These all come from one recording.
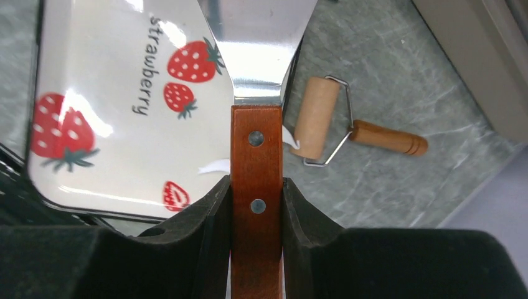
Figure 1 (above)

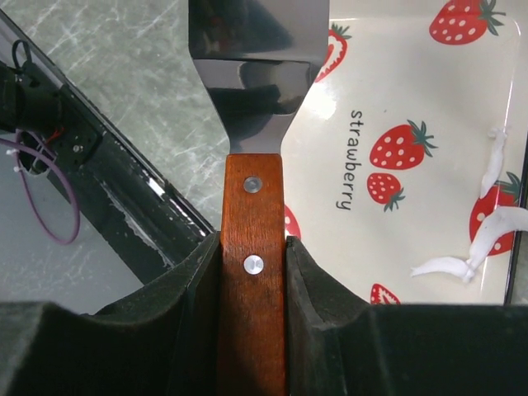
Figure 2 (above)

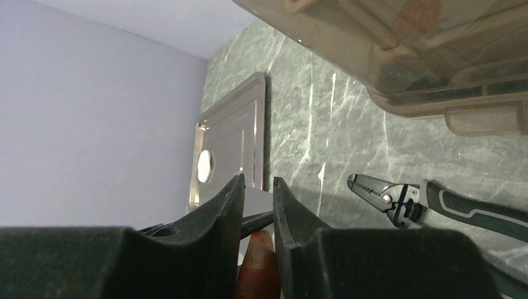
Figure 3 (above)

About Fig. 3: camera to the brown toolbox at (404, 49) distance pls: 9.4 cm
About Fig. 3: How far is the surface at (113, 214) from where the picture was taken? 67.3 cm
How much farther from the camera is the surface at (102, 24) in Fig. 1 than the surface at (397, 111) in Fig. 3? 15.5 cm
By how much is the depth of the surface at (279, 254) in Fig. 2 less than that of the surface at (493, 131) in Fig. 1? 29.0 cm
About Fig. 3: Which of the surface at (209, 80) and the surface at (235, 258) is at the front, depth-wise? the surface at (235, 258)
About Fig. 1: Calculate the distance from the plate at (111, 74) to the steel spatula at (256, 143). 25.2 cm
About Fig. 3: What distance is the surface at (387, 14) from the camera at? 7.5 cm
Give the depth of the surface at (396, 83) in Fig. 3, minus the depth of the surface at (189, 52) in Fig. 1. -18.6 cm
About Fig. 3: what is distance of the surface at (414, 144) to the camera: 23.5 cm
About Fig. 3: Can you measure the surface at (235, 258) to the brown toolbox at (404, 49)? 9.4 cm
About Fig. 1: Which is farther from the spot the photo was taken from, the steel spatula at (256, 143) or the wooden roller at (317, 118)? the wooden roller
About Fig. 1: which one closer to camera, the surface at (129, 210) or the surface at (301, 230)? the surface at (301, 230)
